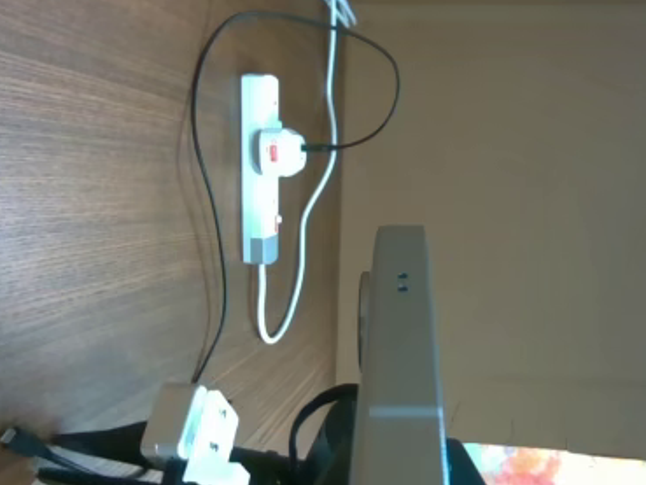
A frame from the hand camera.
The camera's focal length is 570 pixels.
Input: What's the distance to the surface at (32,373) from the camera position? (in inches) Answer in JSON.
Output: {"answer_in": 14}
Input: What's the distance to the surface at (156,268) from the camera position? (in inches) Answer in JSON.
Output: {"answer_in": 19}
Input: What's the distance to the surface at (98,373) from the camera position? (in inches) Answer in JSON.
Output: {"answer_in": 17}
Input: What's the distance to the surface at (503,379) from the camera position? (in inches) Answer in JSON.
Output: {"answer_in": 39}
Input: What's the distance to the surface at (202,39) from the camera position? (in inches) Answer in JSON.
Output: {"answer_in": 21}
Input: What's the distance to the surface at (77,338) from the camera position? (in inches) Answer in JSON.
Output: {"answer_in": 16}
